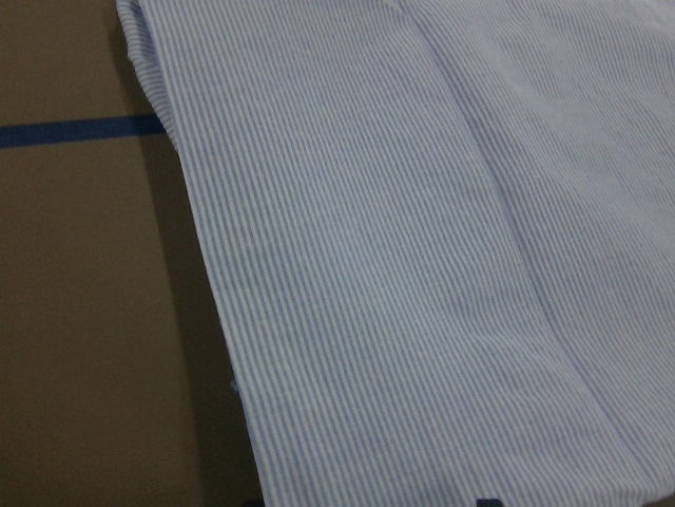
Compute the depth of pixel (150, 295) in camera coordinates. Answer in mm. 175
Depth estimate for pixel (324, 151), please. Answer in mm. 204
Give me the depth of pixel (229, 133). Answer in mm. 196
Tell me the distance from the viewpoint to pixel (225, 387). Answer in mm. 170
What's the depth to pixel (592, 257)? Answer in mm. 215
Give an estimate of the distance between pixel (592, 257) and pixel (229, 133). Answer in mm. 164
